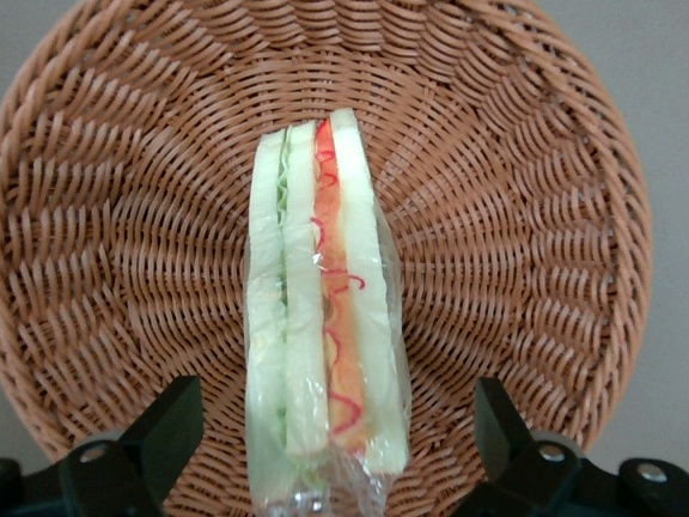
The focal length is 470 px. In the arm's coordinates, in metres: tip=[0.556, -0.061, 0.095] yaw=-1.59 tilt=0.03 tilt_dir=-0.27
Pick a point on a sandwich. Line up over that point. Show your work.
Sandwich: at (327, 326)
Going straight down, the gripper lands at: (342, 384)
Offset right in the picture ≈ -0.003 m
Offset up in the picture ≈ 0.026 m
Picture right, in the arm's axes = (cos(yaw), sin(yaw)) = (cos(-1.59), sin(-1.59)) = (-0.019, -1.000)
Picture up, in the arm's axes = (-sin(yaw), cos(yaw)) = (1.000, -0.019)
Move = offset right × picture right + offset up × picture up = -0.003 × (-0.019, -1.000) + 0.026 × (1.000, -0.019) = (0.026, 0.003) m
Target = tip + move = (0.556, -0.061) + (0.026, 0.003) = (0.582, -0.058) m
Distance to move = √(0.026² + 0.003²) = 0.026 m
Lined up before moving (within 0.02 m)? 0.026 ≥ 0.02, so no
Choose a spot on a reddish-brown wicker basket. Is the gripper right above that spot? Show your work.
Reddish-brown wicker basket: at (517, 182)
Going straight down, the gripper lands at: (342, 384)
Offset right in the picture ≈ 0.085 m
Offset up in the picture ≈ 0.068 m
Picture right, in the arm's axes = (cos(yaw), sin(yaw)) = (cos(-1.59), sin(-1.59)) = (-0.019, -1.000)
Picture up, in the arm's axes = (-sin(yaw), cos(yaw)) = (1.000, -0.019)
Move = offset right × picture right + offset up × picture up = 0.085 × (-0.019, -1.000) + 0.068 × (1.000, -0.019) = (0.066, -0.086) m
Target = tip + move = (0.556, -0.061) + (0.066, -0.086) = (0.622, -0.147) m
Distance to move = √(0.066² + (-0.086)²) = 0.108 m
Lined up (within 0.02 m)? 0.108 ≥ 0.02, so no
